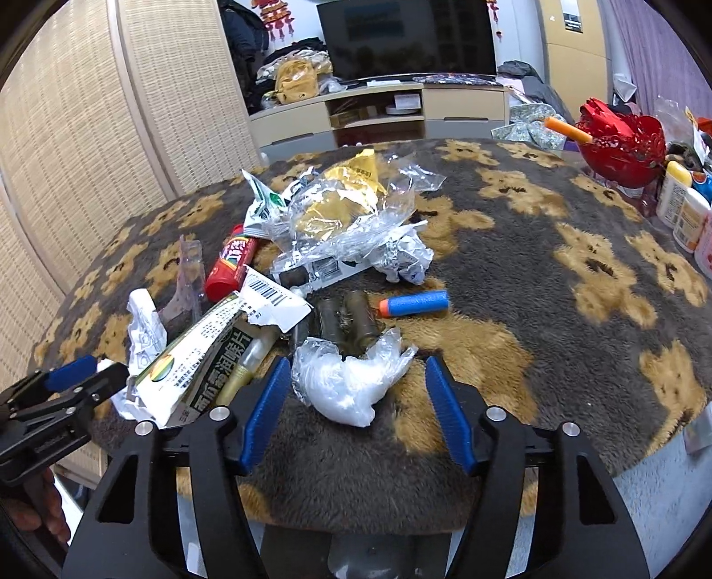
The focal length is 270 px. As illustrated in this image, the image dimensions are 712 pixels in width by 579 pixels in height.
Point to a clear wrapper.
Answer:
[352, 214]

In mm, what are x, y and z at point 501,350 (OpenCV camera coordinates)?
(86, 34, 142)

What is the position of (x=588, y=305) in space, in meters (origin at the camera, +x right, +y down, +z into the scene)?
(0.169, 0.009, 0.144)

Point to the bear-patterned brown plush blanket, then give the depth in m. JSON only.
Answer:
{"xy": [556, 276], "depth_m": 0.169}

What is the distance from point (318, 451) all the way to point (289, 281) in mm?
130

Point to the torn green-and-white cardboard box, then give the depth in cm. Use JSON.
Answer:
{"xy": [196, 356], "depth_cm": 12.7}

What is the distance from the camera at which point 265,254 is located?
0.258 m

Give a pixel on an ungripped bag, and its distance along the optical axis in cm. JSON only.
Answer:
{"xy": [352, 383], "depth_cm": 12.0}

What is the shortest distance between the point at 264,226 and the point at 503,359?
237mm

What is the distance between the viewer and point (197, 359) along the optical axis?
0.126m

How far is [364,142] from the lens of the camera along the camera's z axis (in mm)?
1418

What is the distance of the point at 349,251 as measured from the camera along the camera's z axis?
189 millimetres

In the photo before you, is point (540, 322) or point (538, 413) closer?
point (538, 413)

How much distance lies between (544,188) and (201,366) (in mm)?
394

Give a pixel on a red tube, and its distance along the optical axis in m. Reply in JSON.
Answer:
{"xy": [232, 263], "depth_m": 0.218}

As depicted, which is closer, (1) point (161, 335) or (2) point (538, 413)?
(2) point (538, 413)

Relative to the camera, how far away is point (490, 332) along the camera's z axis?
152mm

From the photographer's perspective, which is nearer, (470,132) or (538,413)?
(538,413)

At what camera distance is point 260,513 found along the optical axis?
10.3cm

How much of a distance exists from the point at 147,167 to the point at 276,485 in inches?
33.16

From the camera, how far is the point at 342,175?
22.8 cm

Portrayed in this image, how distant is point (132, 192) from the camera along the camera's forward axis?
55.0 cm

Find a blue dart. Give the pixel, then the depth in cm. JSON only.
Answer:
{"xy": [414, 303], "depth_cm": 16.8}
